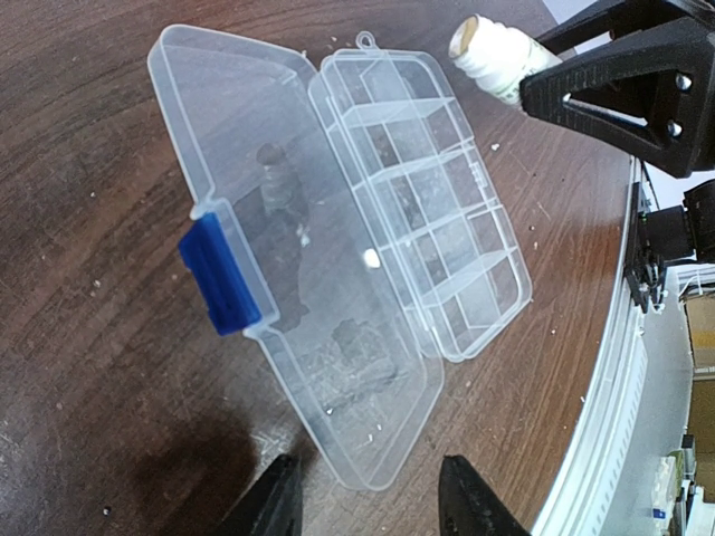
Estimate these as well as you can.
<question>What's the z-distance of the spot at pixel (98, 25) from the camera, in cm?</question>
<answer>Around 8.7 cm.</answer>
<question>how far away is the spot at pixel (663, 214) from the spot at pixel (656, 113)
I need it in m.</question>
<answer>Roughly 0.318 m.</answer>
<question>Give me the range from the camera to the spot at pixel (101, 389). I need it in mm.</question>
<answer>Close to 81 mm.</answer>
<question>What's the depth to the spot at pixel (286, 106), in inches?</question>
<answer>4.9 in from the camera.</answer>
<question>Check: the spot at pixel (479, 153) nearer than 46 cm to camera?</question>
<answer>Yep</answer>
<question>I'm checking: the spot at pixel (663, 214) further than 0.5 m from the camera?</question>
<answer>Nope</answer>
